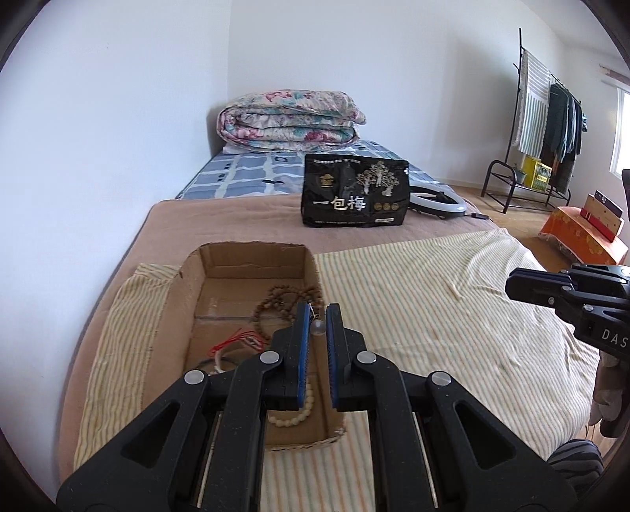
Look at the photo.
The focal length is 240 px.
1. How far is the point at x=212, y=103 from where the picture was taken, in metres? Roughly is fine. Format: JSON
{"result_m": 1.00}
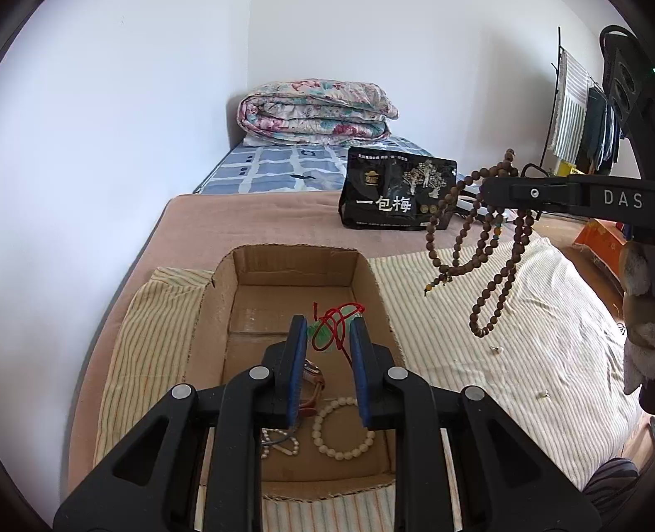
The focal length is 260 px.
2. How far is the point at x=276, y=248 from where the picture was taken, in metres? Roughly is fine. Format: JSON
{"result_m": 0.30}
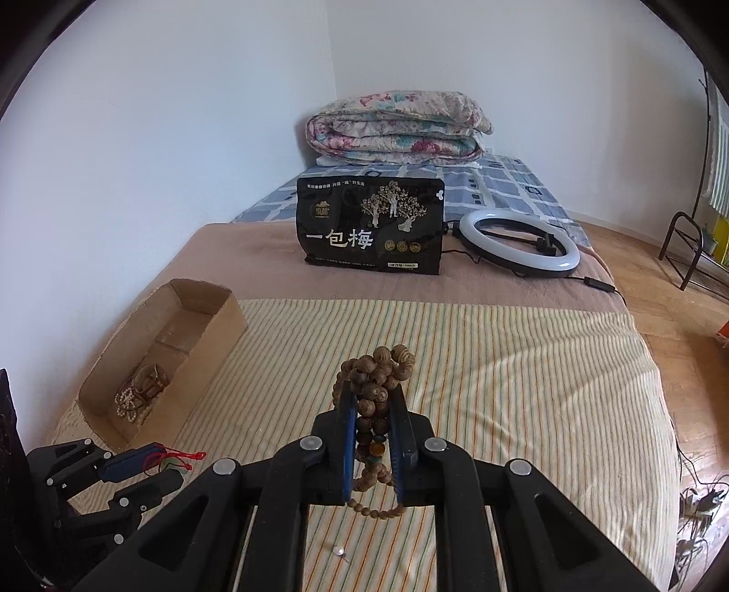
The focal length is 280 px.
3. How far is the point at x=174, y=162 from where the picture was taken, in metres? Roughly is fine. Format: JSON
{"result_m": 0.50}
